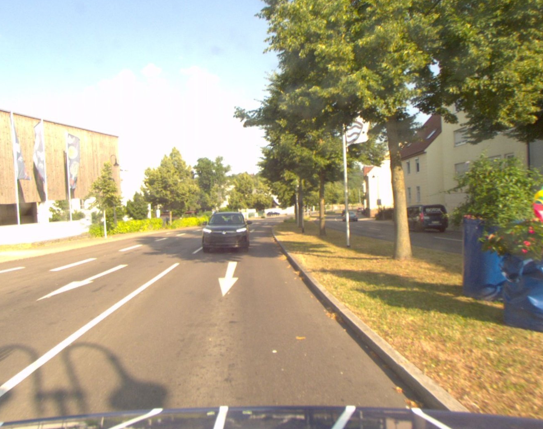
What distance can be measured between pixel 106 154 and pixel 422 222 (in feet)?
83.0

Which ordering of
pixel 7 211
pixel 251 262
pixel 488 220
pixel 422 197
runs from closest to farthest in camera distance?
pixel 488 220
pixel 251 262
pixel 7 211
pixel 422 197

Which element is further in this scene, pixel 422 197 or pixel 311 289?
pixel 422 197

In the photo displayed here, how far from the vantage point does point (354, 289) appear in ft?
24.6

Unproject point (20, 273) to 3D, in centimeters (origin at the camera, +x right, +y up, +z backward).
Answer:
(-792, -185, -1079)

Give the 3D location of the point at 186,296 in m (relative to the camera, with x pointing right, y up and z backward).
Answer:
(-1.80, -1.68, -7.47)

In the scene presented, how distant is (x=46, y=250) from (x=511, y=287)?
1979 centimetres

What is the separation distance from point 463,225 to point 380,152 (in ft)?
44.1

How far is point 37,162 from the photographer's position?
73.5ft

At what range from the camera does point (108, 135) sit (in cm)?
3155

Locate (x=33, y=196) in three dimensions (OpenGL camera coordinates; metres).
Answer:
(-16.51, 1.23, -23.89)

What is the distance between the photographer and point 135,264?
40.5 feet

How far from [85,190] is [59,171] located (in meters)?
2.90

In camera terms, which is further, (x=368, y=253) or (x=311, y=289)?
(x=368, y=253)

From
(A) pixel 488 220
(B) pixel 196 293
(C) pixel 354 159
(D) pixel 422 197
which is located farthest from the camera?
(D) pixel 422 197

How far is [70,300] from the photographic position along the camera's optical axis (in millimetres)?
7169

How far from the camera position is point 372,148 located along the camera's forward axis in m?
18.9

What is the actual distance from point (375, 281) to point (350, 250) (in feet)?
23.7

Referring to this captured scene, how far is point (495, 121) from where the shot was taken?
867 centimetres

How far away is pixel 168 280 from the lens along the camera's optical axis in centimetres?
921

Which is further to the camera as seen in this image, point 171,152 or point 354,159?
point 171,152

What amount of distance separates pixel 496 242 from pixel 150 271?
8703 mm

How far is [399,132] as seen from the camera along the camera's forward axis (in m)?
11.7
